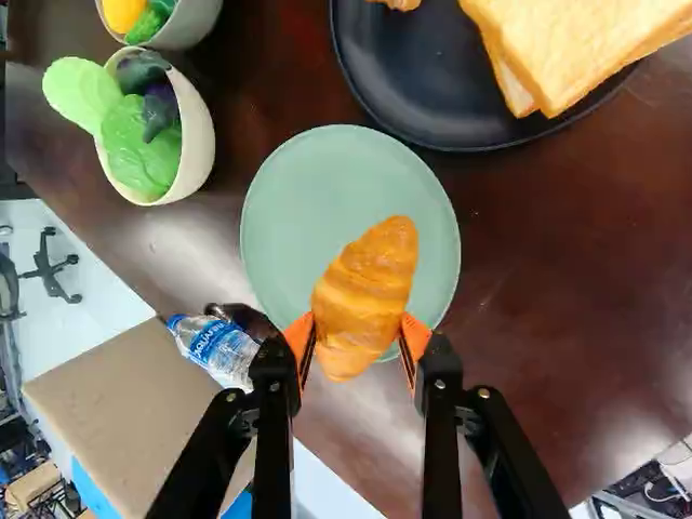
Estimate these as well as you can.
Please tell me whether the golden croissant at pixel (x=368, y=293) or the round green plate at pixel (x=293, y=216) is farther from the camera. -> I think the round green plate.
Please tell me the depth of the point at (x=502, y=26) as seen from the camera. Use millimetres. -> It's about 168 millimetres away.
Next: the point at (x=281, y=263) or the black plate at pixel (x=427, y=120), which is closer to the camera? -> The black plate at pixel (x=427, y=120) is closer.
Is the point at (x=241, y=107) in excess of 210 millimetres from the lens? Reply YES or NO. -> YES.
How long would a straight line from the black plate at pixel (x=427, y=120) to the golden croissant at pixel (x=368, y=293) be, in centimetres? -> About 17.0 centimetres apart.
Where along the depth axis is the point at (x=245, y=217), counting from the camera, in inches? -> Roughly 12.4 inches.
